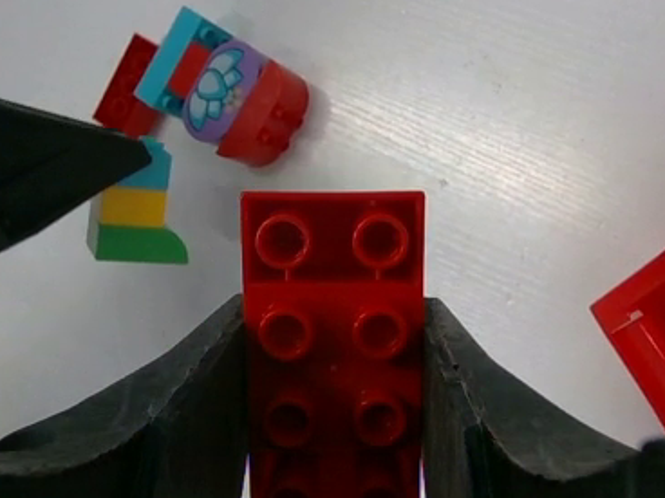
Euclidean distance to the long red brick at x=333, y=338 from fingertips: 24 mm
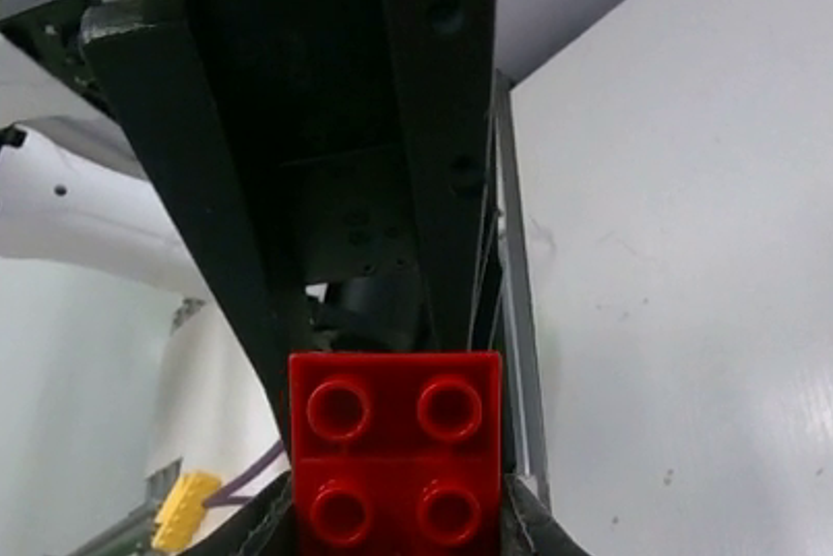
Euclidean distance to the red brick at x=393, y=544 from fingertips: 26 mm
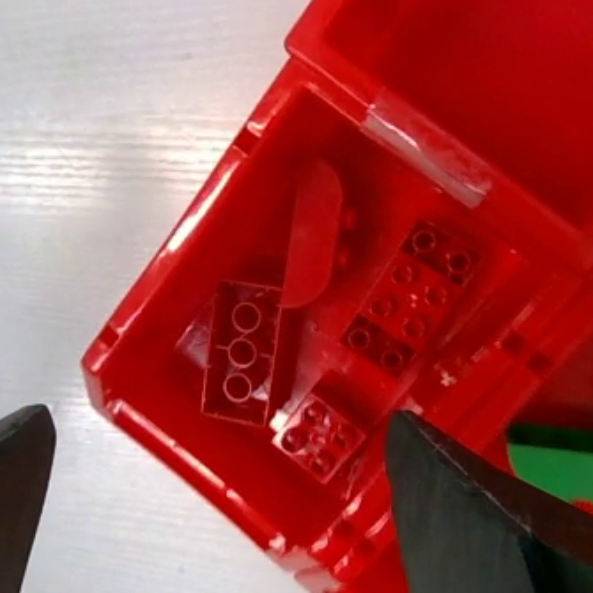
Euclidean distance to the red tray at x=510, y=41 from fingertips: 214 mm
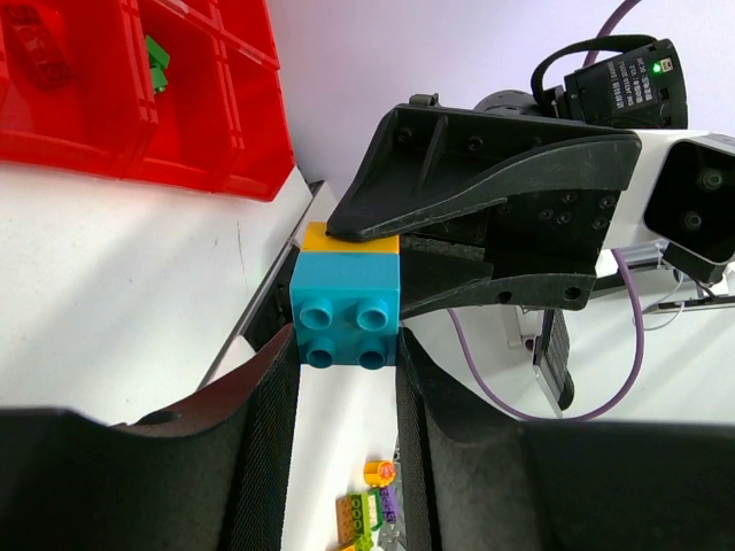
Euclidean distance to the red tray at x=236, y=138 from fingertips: 430 mm
